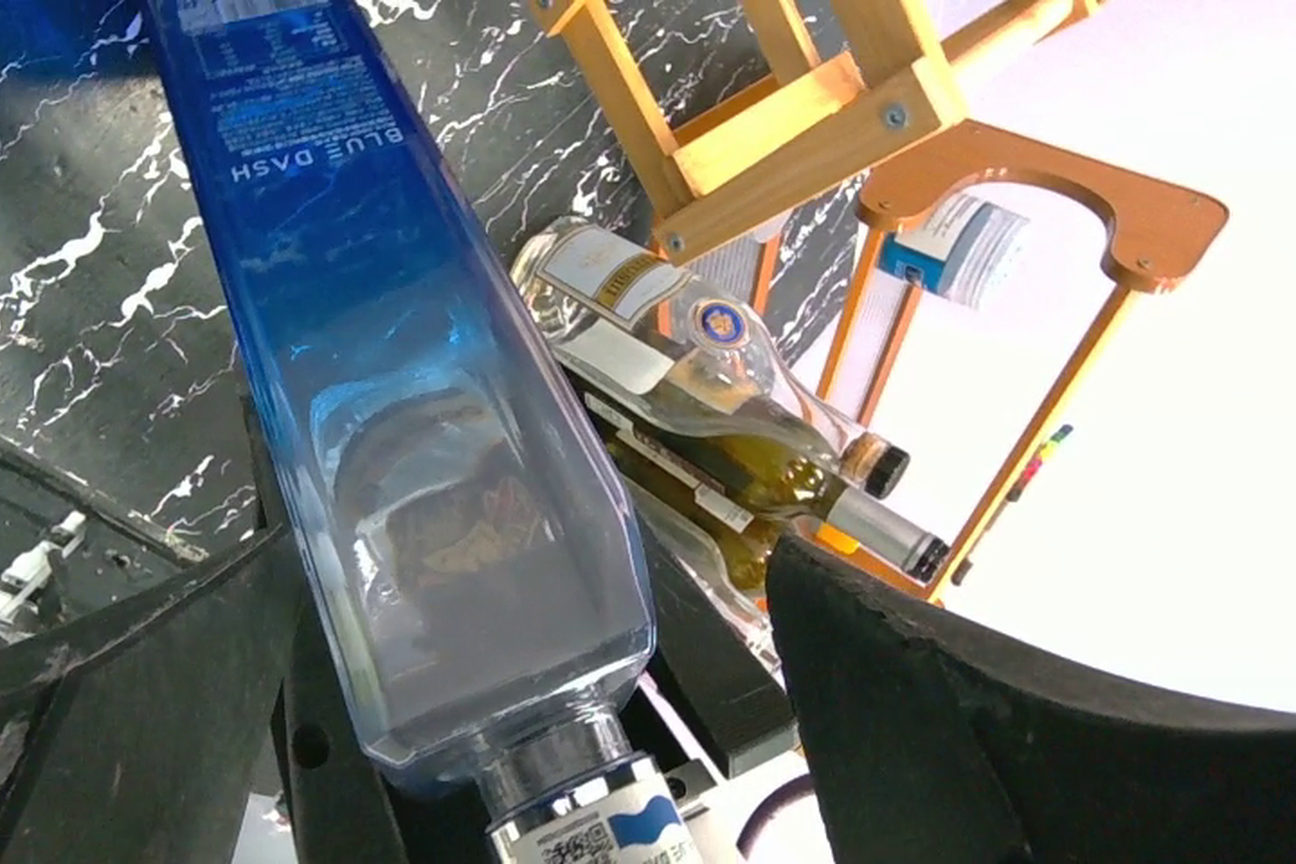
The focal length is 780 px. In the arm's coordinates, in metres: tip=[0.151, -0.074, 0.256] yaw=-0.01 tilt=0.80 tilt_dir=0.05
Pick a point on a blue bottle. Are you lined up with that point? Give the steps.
Blue bottle: pixel (468, 540)
Where the gripper would land if lowered vertically: (24, 120)
Error right in the picture ~ -0.016 m (measured parallel to the ground, though from here the point appears right of the landing spot)
Error up in the picture ~ 0.017 m (measured parallel to the ground, though from here the point appears below the landing spot)
Picture right, in the arm's axes = (cos(yaw), sin(yaw)) = (cos(-0.01), sin(-0.01)) = (1.000, -0.010)
Picture up, in the arm's axes = (-sin(yaw), cos(yaw)) = (0.010, 1.000)
Move = error right * picture right + error up * picture up = -0.016 * (1.000, -0.010) + 0.017 * (0.010, 1.000) = (-0.016, 0.017) m
New position = tip + move = (0.151, -0.074) + (-0.016, 0.017) = (0.135, -0.057) m
Length of the move = sqrt((-0.016)**2 + 0.017**2) = 0.023 m
Lined up (within 0.02 m)? 0.023 >= 0.02, so no
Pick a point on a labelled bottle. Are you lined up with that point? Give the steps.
Labelled bottle: pixel (670, 346)
Where the gripper would land if lowered vertically: (24, 120)
Error right in the picture ~ 0.230 m
Error up in the picture ~ -0.168 m
Picture right, in the arm's axes = (cos(yaw), sin(yaw)) = (cos(-0.01), sin(-0.01)) = (1.000, -0.010)
Picture up, in the arm's axes = (-sin(yaw), cos(yaw)) = (0.010, 1.000)
Move = error right * picture right + error up * picture up = 0.230 * (1.000, -0.010) + (-0.168) * (0.010, 1.000) = (0.228, -0.170) m
New position = tip + move = (0.151, -0.074) + (0.228, -0.170) = (0.379, -0.244) m
Length of the move = sqrt(0.228**2 + (-0.170)**2) = 0.284 m
Lined up (within 0.02 m)? 0.284 >= 0.02, so no
